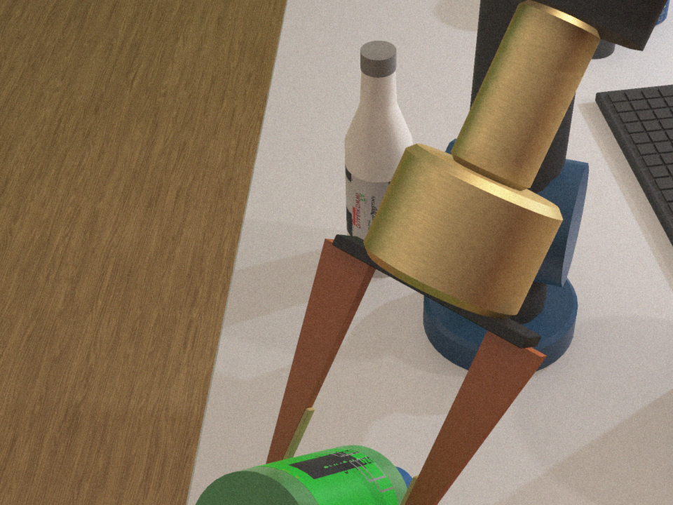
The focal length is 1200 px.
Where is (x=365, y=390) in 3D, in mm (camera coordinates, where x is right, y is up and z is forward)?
(25, -117, 1023)

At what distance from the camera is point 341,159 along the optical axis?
126.2 cm

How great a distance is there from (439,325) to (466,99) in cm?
38.8

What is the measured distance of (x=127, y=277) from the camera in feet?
8.268

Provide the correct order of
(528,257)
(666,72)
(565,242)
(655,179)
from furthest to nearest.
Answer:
1. (666,72)
2. (655,179)
3. (565,242)
4. (528,257)

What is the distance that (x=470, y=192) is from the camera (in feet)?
1.714

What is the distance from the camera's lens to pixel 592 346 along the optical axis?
3.458 ft

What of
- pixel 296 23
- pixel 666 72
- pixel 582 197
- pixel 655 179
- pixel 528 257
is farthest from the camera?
pixel 296 23

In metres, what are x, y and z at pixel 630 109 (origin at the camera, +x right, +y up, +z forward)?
(0.316, 0.154, 1.287)

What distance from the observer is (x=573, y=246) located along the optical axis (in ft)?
3.275

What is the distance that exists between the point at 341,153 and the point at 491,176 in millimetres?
735

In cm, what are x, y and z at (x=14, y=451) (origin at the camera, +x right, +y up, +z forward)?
(-58.6, -36.2, 218.3)

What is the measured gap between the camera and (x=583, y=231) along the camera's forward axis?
3.832ft

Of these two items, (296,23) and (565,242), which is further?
(296,23)

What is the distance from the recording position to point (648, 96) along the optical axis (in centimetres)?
130.4

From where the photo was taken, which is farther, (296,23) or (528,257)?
(296,23)

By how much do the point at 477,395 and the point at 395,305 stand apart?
1.787ft

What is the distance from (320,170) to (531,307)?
1.057 feet

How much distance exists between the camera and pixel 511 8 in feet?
2.812

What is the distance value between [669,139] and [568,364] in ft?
1.092

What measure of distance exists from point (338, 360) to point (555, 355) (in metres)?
0.188

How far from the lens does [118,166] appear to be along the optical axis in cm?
280.3
